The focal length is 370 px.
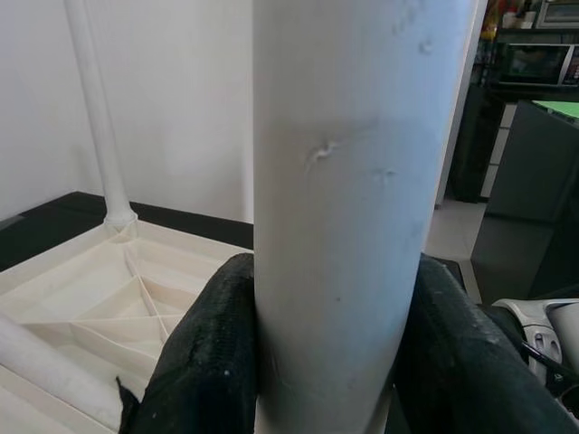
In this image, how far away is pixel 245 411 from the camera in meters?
0.062

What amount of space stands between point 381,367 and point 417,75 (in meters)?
0.050

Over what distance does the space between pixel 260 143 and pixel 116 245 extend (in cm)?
55.8

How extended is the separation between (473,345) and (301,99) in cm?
4.7

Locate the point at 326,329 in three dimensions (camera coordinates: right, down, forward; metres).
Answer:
(0.006, 0.019, 0.062)

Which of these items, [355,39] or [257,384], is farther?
[257,384]

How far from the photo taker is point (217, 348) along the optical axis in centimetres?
6.1

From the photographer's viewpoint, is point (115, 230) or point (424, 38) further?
point (115, 230)

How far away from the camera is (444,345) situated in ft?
0.197

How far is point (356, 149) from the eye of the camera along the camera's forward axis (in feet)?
0.177

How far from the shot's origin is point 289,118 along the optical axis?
0.184 feet

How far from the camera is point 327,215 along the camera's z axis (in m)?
0.056

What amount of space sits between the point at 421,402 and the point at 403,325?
0.043ft

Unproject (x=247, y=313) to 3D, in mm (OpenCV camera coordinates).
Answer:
(-8, 18, 70)

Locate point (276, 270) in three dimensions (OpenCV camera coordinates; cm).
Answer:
(-0.3, 0.9, 6.3)

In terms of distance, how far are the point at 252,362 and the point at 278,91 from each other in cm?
4.8

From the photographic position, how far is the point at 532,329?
0.258 metres

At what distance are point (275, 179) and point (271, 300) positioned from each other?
0.022 m

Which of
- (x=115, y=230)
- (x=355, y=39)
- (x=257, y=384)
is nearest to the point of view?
(x=355, y=39)

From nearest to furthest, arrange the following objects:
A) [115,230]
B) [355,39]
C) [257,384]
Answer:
[355,39] < [257,384] < [115,230]

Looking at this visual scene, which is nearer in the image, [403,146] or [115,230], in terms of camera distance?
[403,146]

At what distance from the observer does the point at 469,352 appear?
5.8 centimetres

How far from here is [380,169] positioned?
55mm
